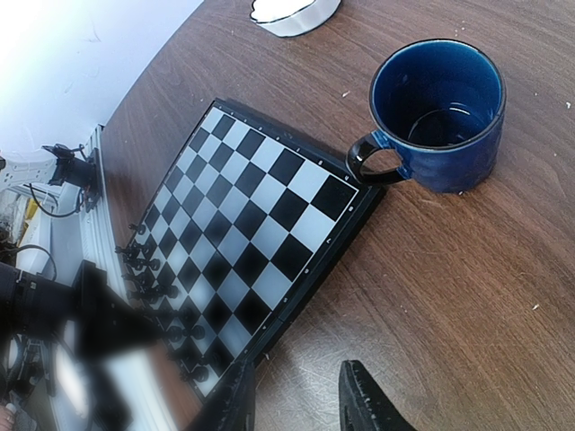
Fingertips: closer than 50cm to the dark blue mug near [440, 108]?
yes
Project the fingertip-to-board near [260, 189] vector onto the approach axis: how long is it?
22.6cm
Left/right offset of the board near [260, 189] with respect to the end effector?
left 3.4cm
